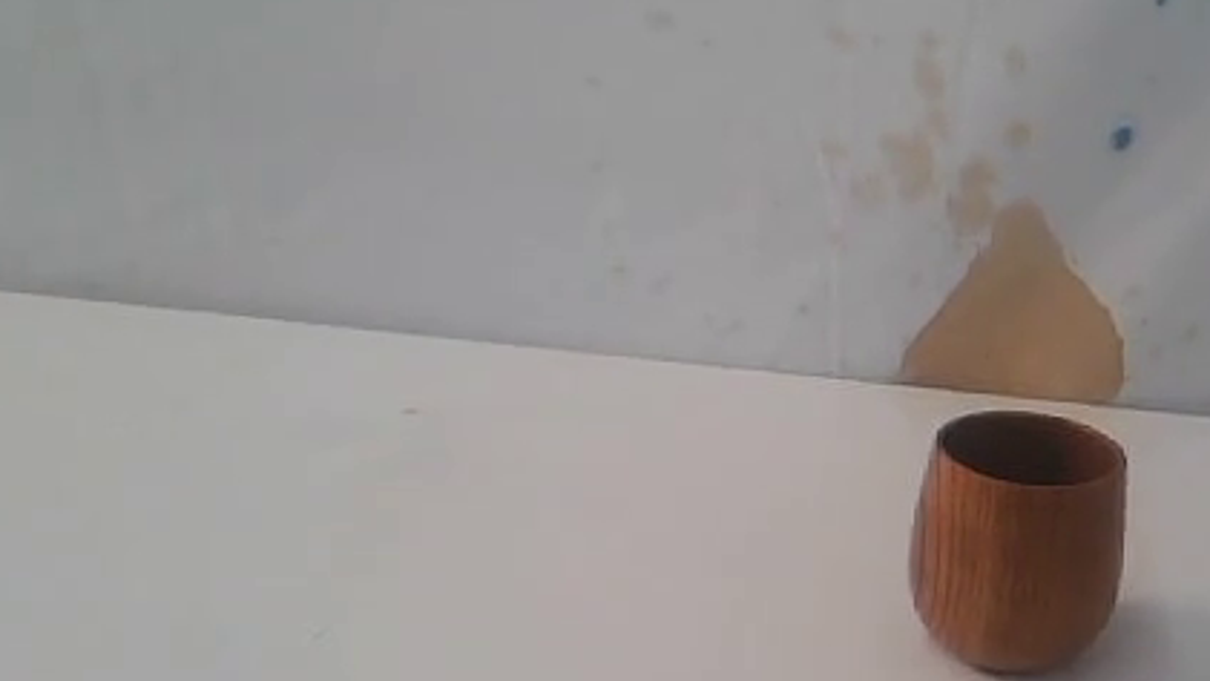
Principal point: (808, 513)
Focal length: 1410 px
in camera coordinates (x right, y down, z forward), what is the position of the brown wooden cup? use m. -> (0.070, -0.001, 0.462)
